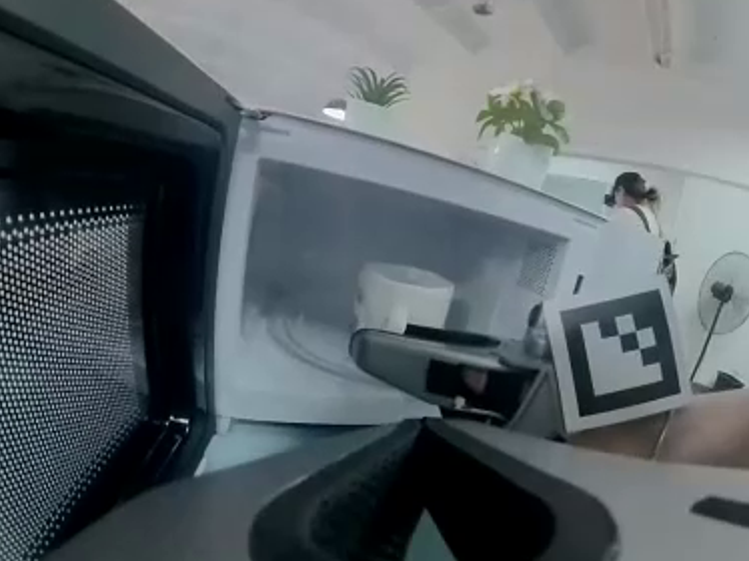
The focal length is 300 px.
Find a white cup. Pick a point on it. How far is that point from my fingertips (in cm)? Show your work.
Where the fingertips would meet: pixel (436, 403), depth ≈ 11.0 cm
White cup: pixel (397, 297), depth ≈ 27.1 cm
Ahead = object depth - fingertip depth = 27.1 - 11.0 = 16.1 cm
Right of the fingertips ≈ -2.4 cm
Down from the fingertips ≈ -2.3 cm
Total distance = √(ahead² + right² + down²) = √(16.1² + (-2.4)² + (-2.3)²) = 16.4 cm
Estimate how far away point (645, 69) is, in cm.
255.3
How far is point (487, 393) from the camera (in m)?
0.161
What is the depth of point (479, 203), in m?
0.237
